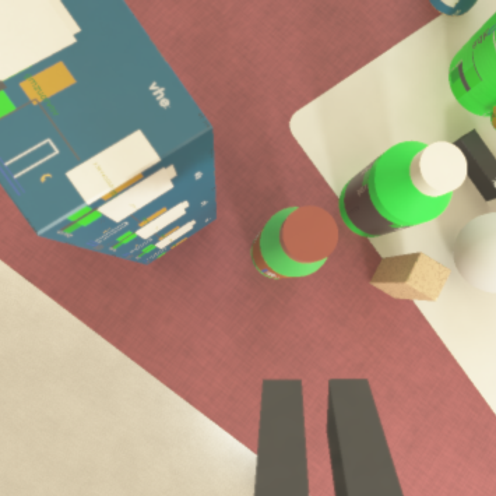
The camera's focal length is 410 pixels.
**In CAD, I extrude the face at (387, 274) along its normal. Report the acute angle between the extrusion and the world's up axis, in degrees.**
90

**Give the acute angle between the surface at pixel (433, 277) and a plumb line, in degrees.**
90

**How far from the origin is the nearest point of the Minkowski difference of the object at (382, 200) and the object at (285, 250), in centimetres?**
4.3

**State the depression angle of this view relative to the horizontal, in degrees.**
84

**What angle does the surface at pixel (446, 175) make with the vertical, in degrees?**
90

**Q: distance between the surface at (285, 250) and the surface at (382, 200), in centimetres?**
8.9

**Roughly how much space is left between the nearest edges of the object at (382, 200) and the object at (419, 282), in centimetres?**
1.9

